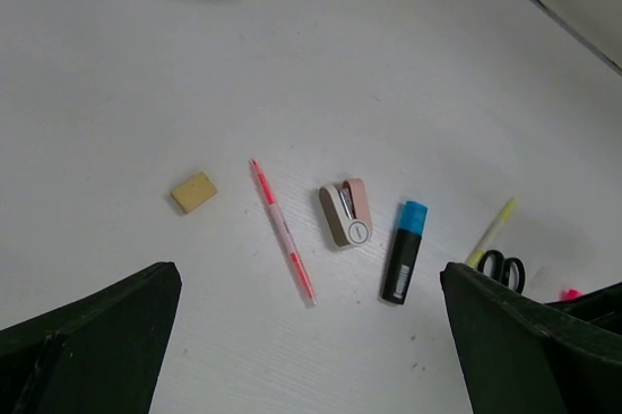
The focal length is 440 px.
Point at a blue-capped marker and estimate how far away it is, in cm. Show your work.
Location: (406, 244)
Endpoints: (391, 302), (416, 202)
Size in pixels = √((416 − 391)² + (302 − 202)²) = 103 px
Physical size ≈ 10.5 cm
Depth = focal length × physical size / size in pixels = 440 × 10.5 / 103 = 44.9 cm
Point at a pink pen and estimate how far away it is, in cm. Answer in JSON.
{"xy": [281, 225], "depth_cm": 40.6}
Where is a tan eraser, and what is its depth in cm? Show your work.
Location: (197, 189)
Endpoints: (179, 203), (209, 181)
Size in pixels = √((209 − 179)² + (203 − 181)²) = 37 px
Physical size ≈ 3.1 cm
Depth = focal length × physical size / size in pixels = 440 × 3.1 / 37 = 36.9 cm
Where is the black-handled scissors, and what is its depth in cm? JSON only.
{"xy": [507, 270], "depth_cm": 49.8}
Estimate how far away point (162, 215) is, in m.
0.372
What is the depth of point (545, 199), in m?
0.550
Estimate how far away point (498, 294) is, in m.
0.109
